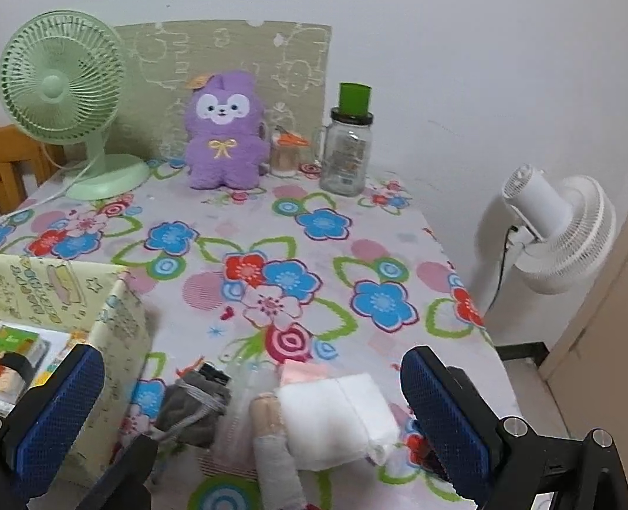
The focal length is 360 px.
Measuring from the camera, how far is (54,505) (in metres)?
0.167

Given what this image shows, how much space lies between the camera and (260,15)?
54.7 centimetres

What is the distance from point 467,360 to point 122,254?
430 mm

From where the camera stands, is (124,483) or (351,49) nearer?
(124,483)

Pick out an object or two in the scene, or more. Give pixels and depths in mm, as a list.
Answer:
- floral table [313, 255]: 466 mm

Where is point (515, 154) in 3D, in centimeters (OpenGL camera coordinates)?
(49.8, 23.3, -75.6)

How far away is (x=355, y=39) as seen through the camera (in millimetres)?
592

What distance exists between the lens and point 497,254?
0.926m

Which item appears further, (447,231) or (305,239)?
(447,231)

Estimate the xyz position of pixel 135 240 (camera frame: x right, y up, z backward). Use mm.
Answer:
(-239, 18, -444)

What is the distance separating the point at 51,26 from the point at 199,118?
0.296 meters

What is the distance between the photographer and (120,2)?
481mm

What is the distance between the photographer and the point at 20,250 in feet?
1.273

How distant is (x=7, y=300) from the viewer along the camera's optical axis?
0.257 metres

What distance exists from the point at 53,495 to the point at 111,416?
0.088 m

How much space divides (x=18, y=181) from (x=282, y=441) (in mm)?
835

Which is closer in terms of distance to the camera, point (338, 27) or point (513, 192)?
point (338, 27)

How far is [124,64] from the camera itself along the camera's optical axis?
0.406 metres
